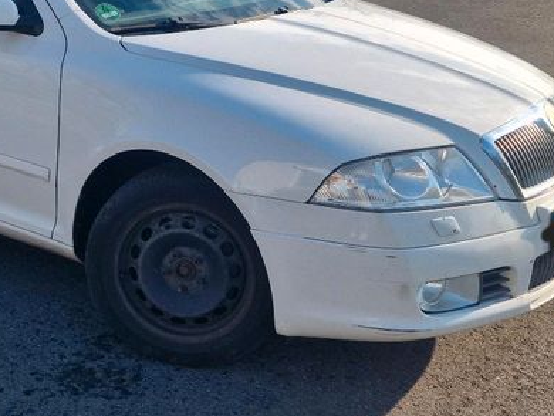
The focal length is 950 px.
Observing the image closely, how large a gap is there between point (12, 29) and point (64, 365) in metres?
1.29

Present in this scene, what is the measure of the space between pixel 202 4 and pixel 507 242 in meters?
1.60

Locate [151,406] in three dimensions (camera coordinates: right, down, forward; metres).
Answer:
(-0.43, 0.68, 3.27)

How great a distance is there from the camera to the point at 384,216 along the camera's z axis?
308 cm

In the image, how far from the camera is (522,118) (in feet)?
11.5

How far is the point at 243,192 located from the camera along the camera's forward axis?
10.4ft

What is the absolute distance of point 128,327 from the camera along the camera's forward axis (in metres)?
3.56

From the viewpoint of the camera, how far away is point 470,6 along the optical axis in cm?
1181

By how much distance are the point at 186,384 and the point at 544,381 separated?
1.29 metres

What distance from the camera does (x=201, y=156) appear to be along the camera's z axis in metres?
3.21

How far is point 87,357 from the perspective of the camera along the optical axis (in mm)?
3551

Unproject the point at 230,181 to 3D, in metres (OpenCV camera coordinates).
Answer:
(-0.16, -0.09, 3.18)

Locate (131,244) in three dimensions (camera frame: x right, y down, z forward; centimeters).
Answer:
(-54, 14, 348)

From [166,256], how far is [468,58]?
1482mm

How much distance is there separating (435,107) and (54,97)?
1.38m

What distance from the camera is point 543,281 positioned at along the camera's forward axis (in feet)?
11.4

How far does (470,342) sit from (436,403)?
1.63 ft

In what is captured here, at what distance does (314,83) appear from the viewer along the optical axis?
334 centimetres
